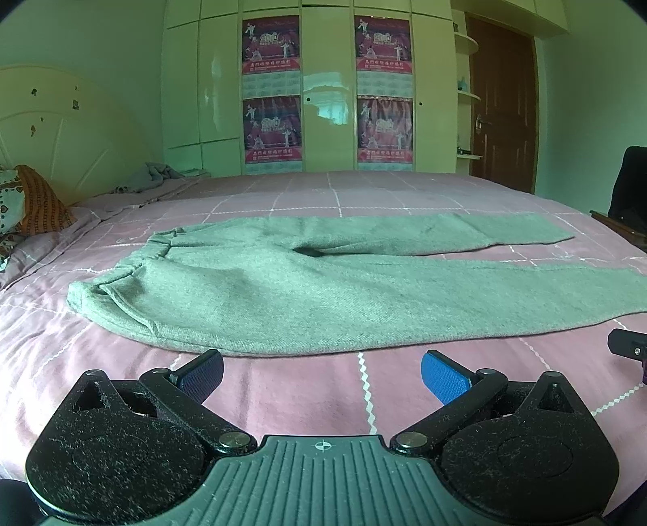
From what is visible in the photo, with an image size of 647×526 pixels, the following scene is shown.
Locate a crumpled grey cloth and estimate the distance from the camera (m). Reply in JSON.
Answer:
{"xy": [156, 176], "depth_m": 1.227}

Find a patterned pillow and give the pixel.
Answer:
(29, 202)

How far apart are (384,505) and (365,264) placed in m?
0.357

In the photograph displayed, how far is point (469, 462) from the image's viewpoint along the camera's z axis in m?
0.050

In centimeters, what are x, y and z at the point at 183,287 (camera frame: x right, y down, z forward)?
(-16.0, 0.6, 33.9)

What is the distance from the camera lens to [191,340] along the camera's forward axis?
9.74 inches

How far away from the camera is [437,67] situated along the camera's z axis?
1.632 meters

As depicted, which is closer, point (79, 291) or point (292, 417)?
point (292, 417)

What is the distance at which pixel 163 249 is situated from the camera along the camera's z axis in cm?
44.3

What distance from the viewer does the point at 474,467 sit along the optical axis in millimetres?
48

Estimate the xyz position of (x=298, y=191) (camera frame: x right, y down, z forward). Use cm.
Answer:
(-6.0, -26.4, 86.5)

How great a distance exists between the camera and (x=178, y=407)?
75mm

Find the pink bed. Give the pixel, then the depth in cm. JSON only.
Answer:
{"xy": [283, 395], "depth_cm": 19.7}

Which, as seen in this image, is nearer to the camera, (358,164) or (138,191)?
(138,191)

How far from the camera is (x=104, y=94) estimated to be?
1.038 metres

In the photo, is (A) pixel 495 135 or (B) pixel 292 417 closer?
(B) pixel 292 417

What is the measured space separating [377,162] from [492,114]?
1.441 m

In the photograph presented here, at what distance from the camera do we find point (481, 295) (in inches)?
12.16

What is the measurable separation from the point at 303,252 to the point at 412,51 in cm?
201.3

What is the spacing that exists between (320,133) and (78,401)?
6.750ft
